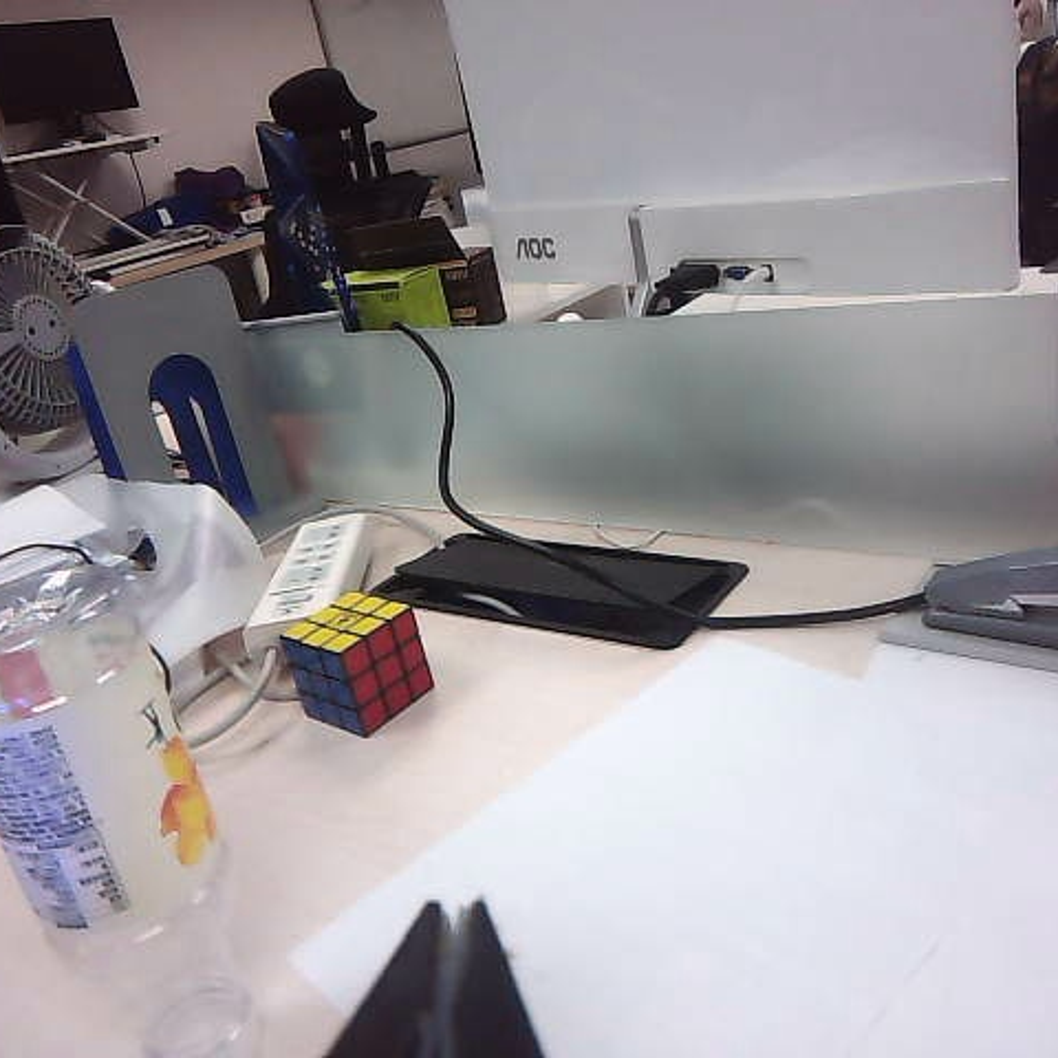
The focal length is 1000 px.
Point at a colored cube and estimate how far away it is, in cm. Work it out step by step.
Pixel: (360, 666)
Opposite edges: (338, 601), (379, 727)
Size in the image = sqrt((379 - 338)**2 + (727 - 601)**2) = 133 px
Real size ~ 8.1 cm
Distance = focal length * real size / size in the image = 1000 * 8.1 / 133 = 60.9 cm
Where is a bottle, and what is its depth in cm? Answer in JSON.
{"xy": [40, 673], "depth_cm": 30.1}
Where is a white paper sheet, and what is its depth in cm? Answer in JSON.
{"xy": [918, 858], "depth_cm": 41.7}
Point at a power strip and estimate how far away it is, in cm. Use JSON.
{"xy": [329, 552], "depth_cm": 74.9}
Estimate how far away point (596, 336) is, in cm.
71.5
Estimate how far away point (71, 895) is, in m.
0.32
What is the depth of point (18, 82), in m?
3.58
